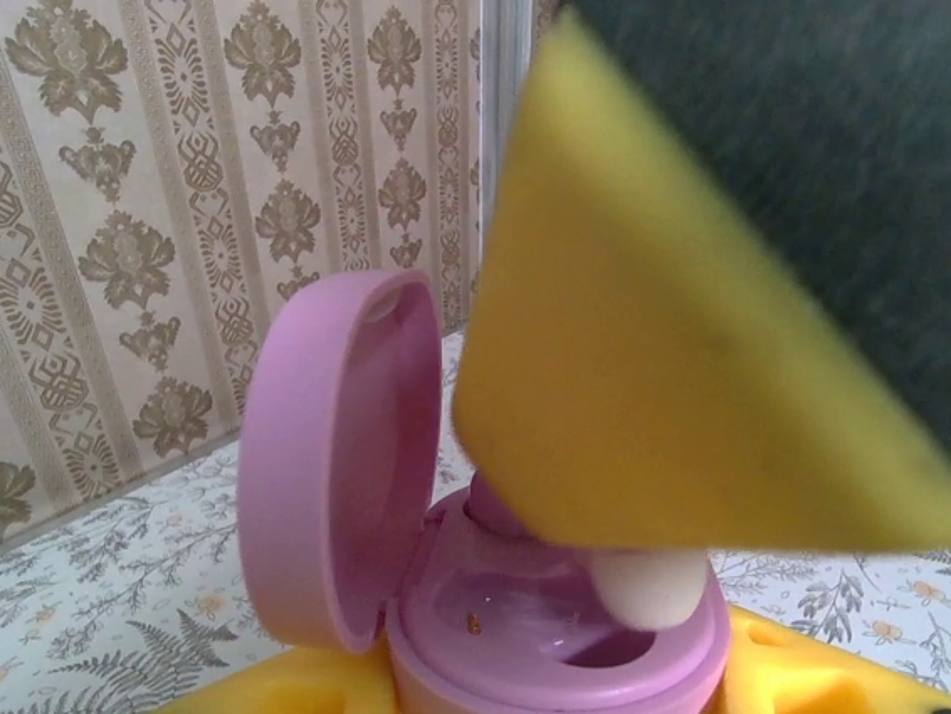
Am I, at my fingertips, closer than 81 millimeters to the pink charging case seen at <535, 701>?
yes

